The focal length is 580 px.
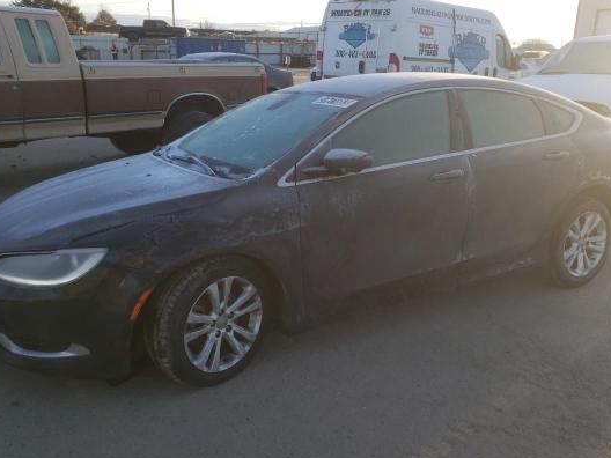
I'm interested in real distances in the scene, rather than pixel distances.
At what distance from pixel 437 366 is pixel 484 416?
51 centimetres

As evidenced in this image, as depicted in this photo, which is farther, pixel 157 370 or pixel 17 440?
pixel 157 370

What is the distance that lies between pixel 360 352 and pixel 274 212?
1054 mm

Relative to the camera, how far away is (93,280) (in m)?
2.72

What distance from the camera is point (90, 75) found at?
24.7ft

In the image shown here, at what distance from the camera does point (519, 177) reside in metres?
3.99

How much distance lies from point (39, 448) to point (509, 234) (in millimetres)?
3099

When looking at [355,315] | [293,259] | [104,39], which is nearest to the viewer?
[293,259]

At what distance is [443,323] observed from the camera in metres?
3.92

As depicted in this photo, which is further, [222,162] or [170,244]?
[222,162]

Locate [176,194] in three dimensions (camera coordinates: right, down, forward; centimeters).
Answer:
(-67, -18, 303)

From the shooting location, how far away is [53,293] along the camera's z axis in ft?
8.93

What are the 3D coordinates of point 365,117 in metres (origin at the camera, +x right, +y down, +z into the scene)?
(0.36, -0.67, 3.49)

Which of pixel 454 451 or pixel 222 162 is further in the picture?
pixel 222 162

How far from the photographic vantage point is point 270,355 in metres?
3.48

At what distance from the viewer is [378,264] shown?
3.48 m

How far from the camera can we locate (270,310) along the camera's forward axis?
3280 mm

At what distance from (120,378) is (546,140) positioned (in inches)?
128

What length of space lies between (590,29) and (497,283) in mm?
23105

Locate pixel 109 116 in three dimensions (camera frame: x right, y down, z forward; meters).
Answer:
(-2.63, -1.51, 7.79)

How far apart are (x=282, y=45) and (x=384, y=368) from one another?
155ft

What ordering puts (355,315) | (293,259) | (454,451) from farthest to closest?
(355,315)
(293,259)
(454,451)

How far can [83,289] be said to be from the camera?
8.93 ft
